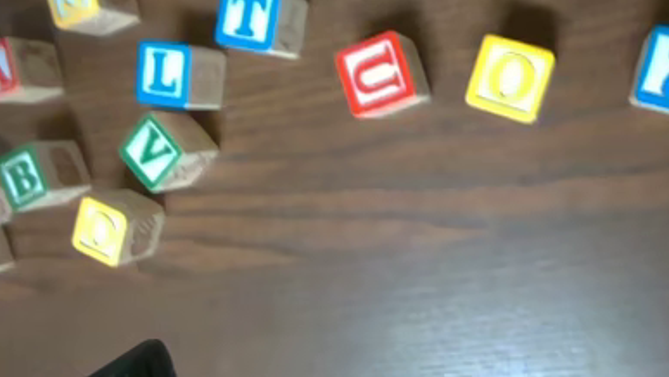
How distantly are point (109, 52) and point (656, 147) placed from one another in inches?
11.57

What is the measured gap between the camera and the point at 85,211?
0.316 metres

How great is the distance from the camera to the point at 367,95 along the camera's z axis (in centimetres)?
24.5

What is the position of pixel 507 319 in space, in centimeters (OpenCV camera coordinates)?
(8.3, 6.3, 26.1)

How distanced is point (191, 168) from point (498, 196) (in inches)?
6.27

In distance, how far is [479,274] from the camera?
0.264 metres

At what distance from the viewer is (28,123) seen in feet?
1.201

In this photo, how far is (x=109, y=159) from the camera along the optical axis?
1.130 ft

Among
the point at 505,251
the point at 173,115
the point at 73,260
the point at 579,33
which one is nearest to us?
the point at 579,33

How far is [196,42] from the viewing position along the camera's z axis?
1.027 feet

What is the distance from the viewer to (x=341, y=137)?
285 mm

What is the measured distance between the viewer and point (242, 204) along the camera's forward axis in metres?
0.313

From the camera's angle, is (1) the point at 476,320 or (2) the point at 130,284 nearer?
(1) the point at 476,320

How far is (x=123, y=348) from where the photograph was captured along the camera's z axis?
0.357 meters

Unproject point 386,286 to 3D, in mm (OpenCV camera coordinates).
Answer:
(27, 49, 284)

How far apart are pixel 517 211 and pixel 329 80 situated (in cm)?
11.4

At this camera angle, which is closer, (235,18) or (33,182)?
(235,18)

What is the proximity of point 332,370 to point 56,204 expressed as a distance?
19.7cm

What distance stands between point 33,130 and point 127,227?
0.357ft

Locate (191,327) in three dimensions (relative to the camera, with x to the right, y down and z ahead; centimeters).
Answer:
(-8.0, 7.9, 33.5)

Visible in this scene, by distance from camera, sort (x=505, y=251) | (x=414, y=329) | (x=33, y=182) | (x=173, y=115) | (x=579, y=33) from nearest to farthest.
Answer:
1. (x=579, y=33)
2. (x=505, y=251)
3. (x=414, y=329)
4. (x=173, y=115)
5. (x=33, y=182)

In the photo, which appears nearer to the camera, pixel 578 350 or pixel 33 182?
pixel 578 350

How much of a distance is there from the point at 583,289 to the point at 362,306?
11.0 cm
